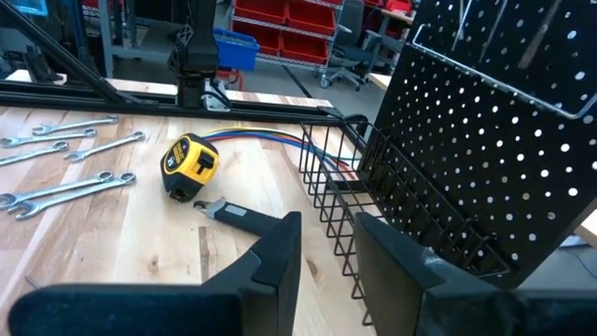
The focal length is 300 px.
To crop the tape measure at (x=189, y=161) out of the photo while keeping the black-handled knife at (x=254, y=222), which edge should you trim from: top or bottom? top
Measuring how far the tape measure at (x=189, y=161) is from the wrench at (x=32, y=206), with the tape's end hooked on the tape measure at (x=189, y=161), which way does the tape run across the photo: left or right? left
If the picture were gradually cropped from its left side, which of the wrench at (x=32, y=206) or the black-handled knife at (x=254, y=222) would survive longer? the black-handled knife
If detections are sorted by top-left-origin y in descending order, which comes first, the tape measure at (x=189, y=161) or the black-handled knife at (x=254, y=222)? the black-handled knife
